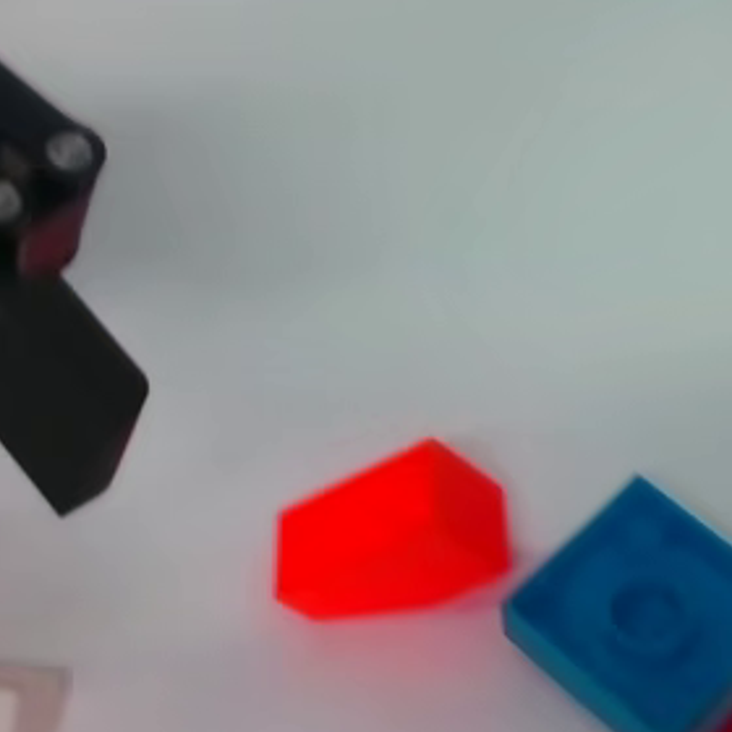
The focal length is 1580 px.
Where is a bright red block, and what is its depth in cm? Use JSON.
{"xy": [409, 534], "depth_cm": 23.9}
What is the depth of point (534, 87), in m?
0.335
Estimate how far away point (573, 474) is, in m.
0.270
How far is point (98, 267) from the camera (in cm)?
30.0
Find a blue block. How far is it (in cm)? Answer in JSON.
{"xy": [647, 618], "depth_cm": 23.9}
